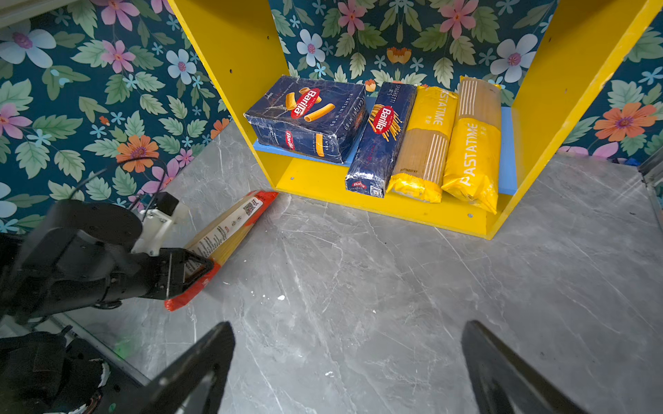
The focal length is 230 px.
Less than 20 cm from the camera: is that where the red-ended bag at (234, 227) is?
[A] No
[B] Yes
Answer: [A]
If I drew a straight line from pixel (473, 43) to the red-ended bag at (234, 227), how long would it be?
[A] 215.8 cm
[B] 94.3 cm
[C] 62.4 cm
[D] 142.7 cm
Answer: [C]
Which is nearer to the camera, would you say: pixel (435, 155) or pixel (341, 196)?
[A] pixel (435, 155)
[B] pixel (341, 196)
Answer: [A]
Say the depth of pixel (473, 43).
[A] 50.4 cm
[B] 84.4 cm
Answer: [A]
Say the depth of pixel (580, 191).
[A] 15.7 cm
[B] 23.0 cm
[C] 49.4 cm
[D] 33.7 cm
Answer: [C]
